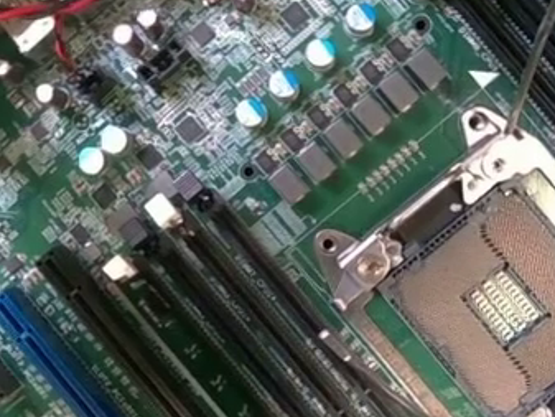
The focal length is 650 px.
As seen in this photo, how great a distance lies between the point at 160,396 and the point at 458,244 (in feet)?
0.33

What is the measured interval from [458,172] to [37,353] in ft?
0.45

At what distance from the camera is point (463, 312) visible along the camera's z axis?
0.645 feet

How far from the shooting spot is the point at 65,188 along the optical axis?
20.0cm

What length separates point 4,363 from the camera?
0.663ft

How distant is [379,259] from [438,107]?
4.9 centimetres

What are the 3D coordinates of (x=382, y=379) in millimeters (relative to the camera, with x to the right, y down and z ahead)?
(32, 53, 200)

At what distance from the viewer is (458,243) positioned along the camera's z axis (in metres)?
0.20

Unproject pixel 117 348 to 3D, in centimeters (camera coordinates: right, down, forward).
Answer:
(-4.8, 4.2, 19.0)

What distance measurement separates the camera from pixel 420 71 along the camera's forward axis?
189 mm

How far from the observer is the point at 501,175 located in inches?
7.52

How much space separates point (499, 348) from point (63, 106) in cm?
15.2

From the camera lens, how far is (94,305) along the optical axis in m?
0.19

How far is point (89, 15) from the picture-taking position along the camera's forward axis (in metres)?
0.20

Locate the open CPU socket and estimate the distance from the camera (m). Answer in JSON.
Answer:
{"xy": [511, 307], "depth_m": 0.198}
